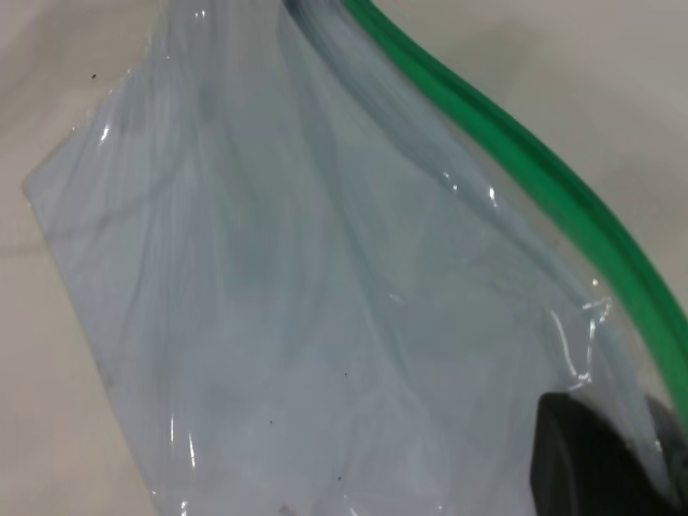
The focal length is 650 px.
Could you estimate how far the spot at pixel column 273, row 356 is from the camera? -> 27.6 cm
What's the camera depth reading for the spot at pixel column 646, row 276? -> 24.1 cm
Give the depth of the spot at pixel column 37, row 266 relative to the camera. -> 33.9 cm
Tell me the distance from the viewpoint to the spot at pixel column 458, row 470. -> 23.6 cm
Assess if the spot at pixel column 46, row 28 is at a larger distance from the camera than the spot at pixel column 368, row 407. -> yes
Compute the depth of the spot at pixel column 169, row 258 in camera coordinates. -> 31.4 cm
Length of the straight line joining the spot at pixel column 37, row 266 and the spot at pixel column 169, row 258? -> 7.8 cm
